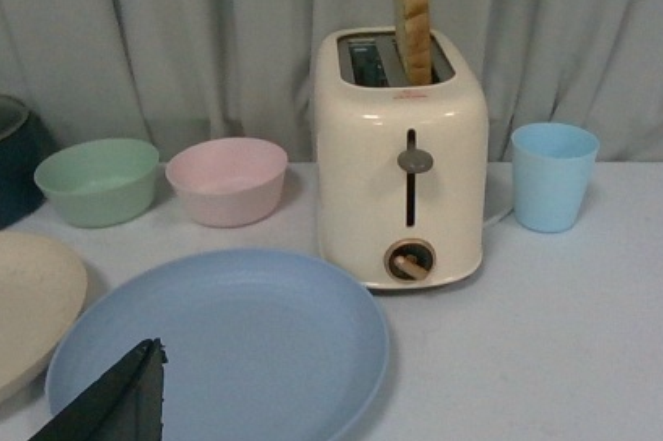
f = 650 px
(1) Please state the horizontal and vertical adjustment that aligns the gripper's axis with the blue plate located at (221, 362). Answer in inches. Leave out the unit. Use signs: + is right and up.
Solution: -3.9, -10.1
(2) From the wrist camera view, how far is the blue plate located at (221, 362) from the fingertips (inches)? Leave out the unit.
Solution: 14.9
